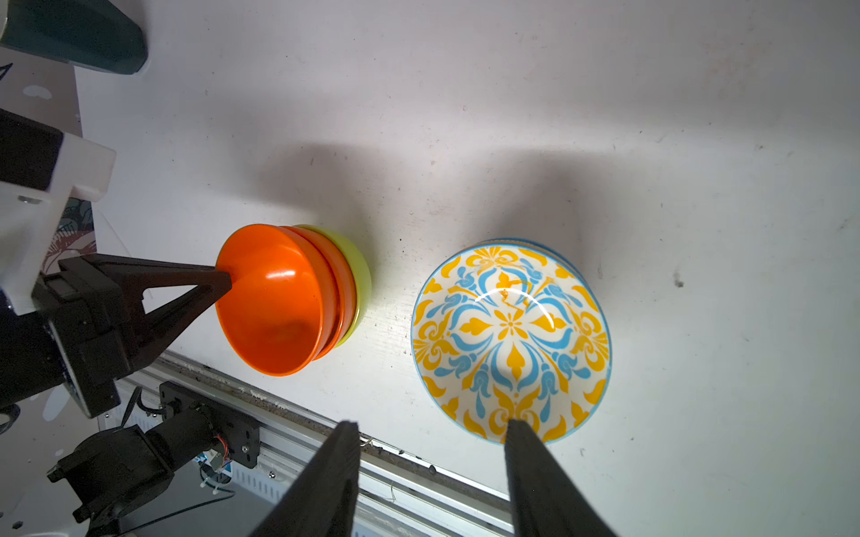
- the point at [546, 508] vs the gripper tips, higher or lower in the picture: lower
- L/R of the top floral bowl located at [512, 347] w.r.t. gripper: right
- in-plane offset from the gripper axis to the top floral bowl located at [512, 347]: right 6.1 cm and down 6.6 cm
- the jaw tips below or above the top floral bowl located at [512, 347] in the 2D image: below
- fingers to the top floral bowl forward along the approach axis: 11.7 cm
